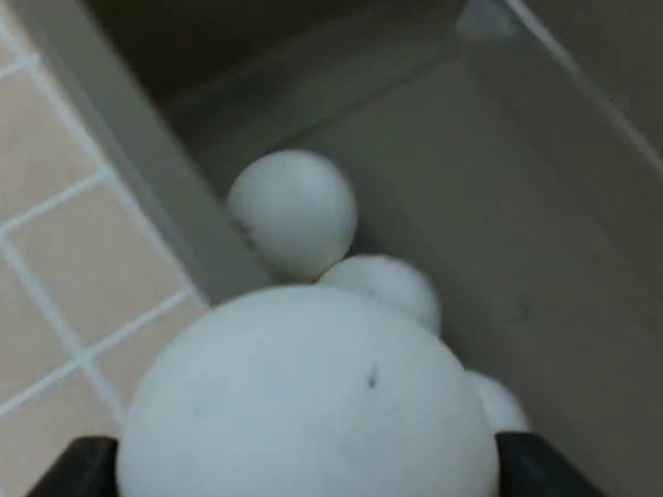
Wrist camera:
Checking: how far is the spot at pixel (6, 157) from my camera right now in cm?
Answer:
About 31.4 centimeters.
Which is farther out, the spot at pixel (286, 303) or the spot at pixel (350, 242)?
Answer:
The spot at pixel (350, 242) is deeper.
distance camera the spot at pixel (333, 36)
Report lengths in cm.
Answer:
It's about 36.6 centimeters away.
